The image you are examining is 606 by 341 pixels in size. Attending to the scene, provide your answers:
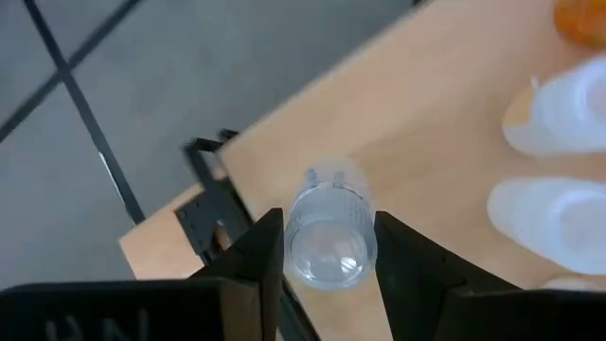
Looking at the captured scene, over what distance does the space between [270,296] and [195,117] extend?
4.065 ft

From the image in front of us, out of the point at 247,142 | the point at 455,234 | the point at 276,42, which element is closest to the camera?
the point at 455,234

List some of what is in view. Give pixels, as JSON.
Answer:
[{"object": "clear vial", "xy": [328, 235]}]

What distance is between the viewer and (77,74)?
1.378m

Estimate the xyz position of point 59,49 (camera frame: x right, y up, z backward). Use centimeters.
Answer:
(-114.5, 57.6, -140.9)

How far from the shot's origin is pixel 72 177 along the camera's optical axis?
54.59 inches

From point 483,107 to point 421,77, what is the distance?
0.118ft

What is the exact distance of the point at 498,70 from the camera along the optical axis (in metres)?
0.159

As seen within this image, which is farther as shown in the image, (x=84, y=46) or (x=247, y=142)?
(x=84, y=46)

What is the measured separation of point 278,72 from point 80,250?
1197mm

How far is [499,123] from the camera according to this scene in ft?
0.525

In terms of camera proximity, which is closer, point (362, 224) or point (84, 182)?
point (362, 224)

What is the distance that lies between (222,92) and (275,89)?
0.701ft

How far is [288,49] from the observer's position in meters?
1.095

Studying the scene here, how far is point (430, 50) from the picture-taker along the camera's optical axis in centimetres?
16.7

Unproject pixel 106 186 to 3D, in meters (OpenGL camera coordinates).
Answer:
(-0.872, -0.055, -1.332)

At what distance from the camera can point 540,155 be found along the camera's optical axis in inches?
6.02

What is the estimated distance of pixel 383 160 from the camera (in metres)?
0.176
